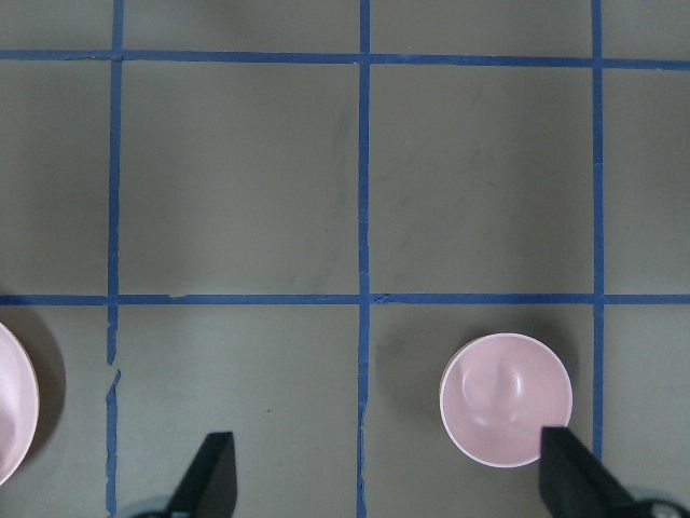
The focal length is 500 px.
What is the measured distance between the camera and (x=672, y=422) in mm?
504

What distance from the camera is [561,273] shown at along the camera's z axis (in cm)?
50.1

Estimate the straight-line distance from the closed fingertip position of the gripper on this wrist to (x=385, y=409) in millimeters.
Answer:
345

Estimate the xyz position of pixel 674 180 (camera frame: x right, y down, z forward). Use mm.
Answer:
(333, -81, 506)

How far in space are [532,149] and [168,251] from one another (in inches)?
14.67

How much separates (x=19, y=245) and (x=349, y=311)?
1.063ft

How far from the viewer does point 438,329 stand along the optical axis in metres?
0.496

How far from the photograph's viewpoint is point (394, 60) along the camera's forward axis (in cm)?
49.6

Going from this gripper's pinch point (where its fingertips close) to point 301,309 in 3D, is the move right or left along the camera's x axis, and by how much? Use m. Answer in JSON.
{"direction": "left", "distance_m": 0.056}

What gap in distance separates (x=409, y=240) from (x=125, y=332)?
0.290m

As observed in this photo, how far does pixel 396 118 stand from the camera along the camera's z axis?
19.50 inches

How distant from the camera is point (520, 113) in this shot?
50.0cm

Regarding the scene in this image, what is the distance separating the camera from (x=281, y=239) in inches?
19.28

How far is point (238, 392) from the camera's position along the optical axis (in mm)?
486

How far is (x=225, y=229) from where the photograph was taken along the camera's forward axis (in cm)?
48.8

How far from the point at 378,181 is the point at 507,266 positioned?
0.153m

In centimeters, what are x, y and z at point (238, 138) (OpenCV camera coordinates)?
(-10.5, -11.9, 48.9)

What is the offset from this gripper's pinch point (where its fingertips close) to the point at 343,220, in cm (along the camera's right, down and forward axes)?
(-1.5, -9.7, 33.2)

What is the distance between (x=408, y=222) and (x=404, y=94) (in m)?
0.127

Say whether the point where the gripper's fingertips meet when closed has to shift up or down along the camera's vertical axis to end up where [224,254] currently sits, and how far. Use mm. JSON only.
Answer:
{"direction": "up", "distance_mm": 64}

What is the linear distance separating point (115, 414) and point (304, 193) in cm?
28.1

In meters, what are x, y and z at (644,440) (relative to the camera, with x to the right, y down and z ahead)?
(0.301, 0.182, 0.503)
